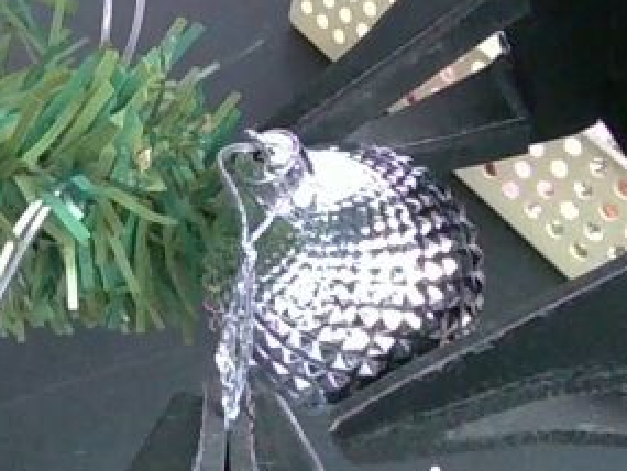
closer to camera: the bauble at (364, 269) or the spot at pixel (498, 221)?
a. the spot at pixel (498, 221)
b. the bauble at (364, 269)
b
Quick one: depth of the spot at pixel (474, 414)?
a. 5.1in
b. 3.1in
a
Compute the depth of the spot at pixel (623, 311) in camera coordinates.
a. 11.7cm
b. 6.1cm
a
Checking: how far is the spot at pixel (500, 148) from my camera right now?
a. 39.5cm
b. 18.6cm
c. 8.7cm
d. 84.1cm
b
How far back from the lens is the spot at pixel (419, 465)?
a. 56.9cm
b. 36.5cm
b
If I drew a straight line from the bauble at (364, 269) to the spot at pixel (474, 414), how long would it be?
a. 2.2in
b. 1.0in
b
